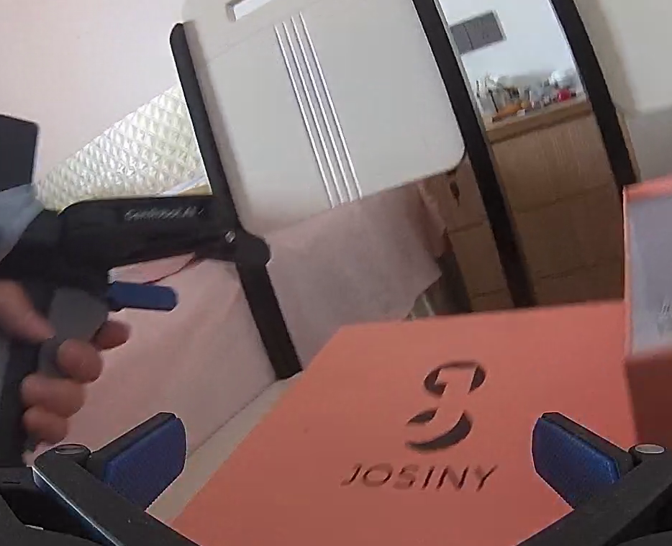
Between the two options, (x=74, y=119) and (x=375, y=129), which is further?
(x=74, y=119)

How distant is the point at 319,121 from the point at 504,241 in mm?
241

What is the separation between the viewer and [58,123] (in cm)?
189.1

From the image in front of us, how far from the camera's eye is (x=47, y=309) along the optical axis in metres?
0.241

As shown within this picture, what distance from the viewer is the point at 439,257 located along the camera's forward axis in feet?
3.893

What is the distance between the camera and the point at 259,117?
0.617 m

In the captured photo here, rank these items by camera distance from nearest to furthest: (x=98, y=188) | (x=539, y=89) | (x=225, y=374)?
1. (x=225, y=374)
2. (x=539, y=89)
3. (x=98, y=188)

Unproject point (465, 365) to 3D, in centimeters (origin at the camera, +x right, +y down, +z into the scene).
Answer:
(10.2, 7.3, 40.9)

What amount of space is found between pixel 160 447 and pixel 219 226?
156mm

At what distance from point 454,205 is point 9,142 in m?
0.869

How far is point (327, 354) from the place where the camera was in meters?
0.555

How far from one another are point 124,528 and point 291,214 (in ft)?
1.877

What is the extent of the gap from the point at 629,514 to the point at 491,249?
3.221 ft

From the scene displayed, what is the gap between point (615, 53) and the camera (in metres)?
0.422

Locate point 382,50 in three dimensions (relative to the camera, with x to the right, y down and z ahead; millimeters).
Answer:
(47, -237, 535)

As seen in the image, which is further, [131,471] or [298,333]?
[298,333]

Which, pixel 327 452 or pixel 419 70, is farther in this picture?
pixel 419 70

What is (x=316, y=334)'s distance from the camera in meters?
0.760

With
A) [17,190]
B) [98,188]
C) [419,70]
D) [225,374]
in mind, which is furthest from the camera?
[98,188]

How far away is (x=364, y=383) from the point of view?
45.3cm

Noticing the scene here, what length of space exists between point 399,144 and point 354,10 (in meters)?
0.160

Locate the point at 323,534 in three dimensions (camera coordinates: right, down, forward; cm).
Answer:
(-0.8, 14.2, 26.7)

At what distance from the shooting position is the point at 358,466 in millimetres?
326
